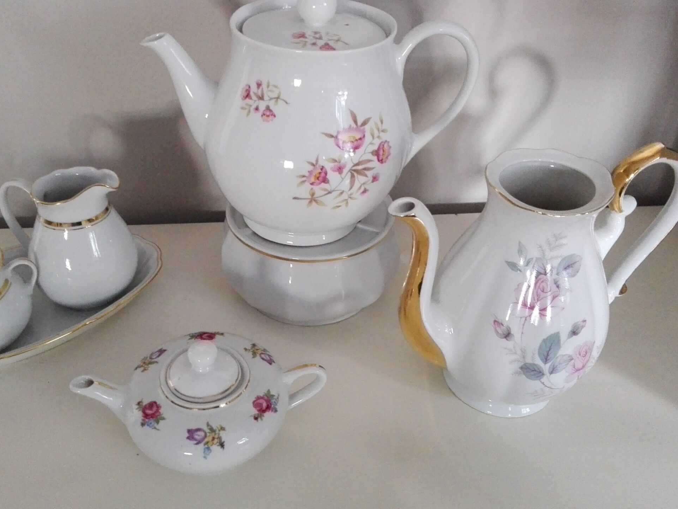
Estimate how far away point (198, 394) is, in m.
0.382
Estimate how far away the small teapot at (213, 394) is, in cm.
42.0
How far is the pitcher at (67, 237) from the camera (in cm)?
52.2
